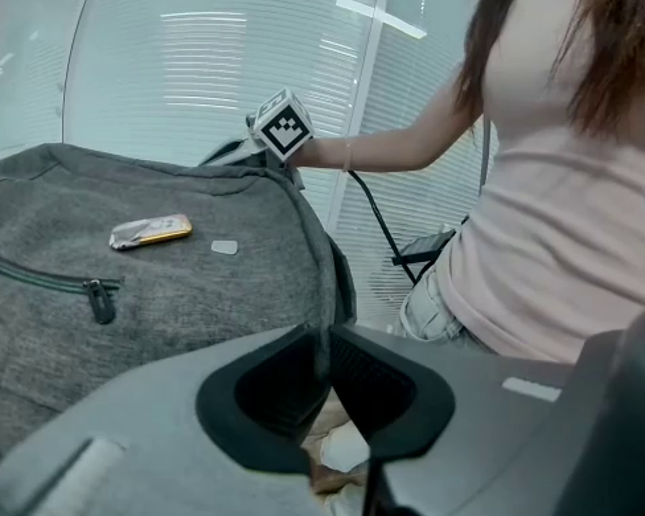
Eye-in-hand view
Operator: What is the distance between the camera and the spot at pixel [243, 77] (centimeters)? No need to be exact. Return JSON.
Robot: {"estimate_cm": 42}
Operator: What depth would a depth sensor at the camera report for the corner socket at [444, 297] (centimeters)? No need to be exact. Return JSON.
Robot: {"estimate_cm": null}
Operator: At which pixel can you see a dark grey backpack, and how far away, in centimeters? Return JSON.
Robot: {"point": [161, 291], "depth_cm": 10}
